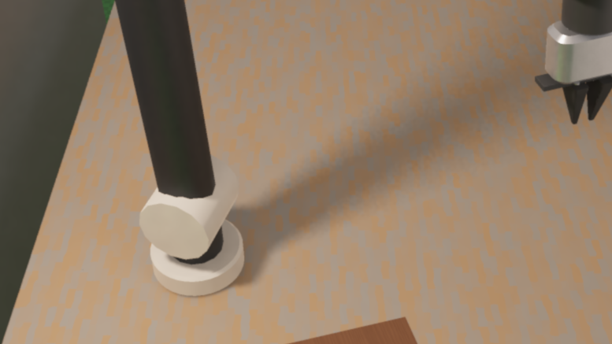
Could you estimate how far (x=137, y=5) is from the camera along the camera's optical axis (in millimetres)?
850

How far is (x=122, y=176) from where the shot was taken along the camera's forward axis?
127.5 centimetres

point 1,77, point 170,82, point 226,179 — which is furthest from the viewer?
point 1,77

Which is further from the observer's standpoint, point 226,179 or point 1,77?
point 1,77

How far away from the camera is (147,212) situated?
1030 millimetres

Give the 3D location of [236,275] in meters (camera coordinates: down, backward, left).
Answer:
(0.134, -1.117, 0.089)

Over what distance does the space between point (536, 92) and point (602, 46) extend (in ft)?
2.22

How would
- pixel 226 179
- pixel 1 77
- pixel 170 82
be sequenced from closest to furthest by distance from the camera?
pixel 170 82, pixel 226 179, pixel 1 77

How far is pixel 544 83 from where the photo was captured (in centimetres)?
77.0

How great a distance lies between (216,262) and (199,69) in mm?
482

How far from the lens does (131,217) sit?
3.970 feet

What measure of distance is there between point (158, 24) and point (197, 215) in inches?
9.76

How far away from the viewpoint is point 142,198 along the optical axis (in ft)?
4.06

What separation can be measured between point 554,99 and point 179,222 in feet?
2.25

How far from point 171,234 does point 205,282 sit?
0.08 metres

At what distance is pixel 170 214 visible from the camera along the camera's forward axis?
1019mm

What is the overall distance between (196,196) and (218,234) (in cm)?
8.6

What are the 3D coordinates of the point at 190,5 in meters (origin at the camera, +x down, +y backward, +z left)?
(-0.316, -1.636, 0.219)

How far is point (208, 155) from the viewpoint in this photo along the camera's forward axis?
1013 millimetres

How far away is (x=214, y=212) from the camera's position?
1039 millimetres

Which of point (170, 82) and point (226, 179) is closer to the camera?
point (170, 82)

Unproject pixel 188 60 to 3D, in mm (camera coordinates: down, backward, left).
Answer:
(-118, -916, 124)
